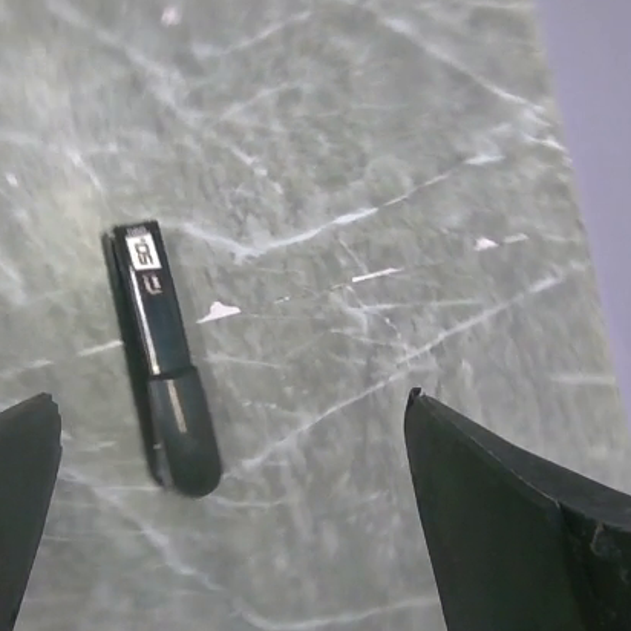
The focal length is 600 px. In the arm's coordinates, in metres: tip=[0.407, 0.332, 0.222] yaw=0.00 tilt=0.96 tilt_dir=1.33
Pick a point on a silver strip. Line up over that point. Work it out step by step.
Silver strip: at (156, 351)
Going straight down, the gripper lands at: (145, 385)
Error right in the image ≈ 0.005 m
Error up in the image ≈ 0.016 m
Image right, in the arm's axes = (cos(yaw), sin(yaw)) = (cos(0.00), sin(0.00)) = (1.000, 0.000)
Image up, in the arm's axes = (-sin(yaw), cos(yaw)) = (0.000, 1.000)
Move = error right × image right + error up × image up = 0.005 × (1.000, 0.000) + 0.016 × (0.000, 1.000) = (0.005, 0.016) m
Goal = tip + move = (0.407, 0.332) + (0.005, 0.016) = (0.412, 0.348) m
Length of the move = √(0.005² + 0.016²) = 0.017 m
Lined up to begin with (within 0.02 m)? 0.017 < 0.02, so yes
